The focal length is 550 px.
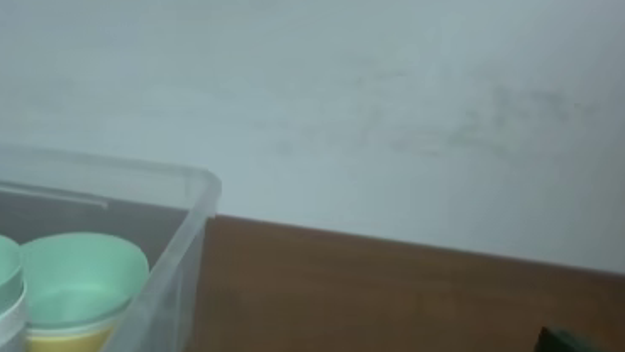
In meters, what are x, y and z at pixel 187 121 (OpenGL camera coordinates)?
(-0.149, 0.065, -0.635)

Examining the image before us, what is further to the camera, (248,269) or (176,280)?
(248,269)

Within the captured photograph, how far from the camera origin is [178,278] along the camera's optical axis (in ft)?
1.23

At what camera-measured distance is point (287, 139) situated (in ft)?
2.08

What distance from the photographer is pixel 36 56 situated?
0.62 metres

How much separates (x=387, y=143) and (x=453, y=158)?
0.07 metres

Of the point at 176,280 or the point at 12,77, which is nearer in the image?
the point at 176,280

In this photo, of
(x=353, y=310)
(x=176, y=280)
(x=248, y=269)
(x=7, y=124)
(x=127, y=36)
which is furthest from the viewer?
(x=7, y=124)

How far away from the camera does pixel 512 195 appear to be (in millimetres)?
637

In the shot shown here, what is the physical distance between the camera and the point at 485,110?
0.61 meters

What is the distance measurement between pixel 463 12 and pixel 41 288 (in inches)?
18.75

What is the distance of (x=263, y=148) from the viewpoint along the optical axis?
63.9 cm

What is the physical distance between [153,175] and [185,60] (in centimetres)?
21.9

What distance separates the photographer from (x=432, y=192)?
64.2 cm

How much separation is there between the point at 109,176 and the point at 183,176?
0.212 ft

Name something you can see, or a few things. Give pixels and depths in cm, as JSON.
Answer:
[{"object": "container", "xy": [190, 225], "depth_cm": 35.4}, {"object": "white wall", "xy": [351, 46], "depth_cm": 59.3}]

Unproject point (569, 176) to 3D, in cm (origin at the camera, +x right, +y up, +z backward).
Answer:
(27.2, 0.0, -62.5)

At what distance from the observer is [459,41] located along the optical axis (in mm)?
583
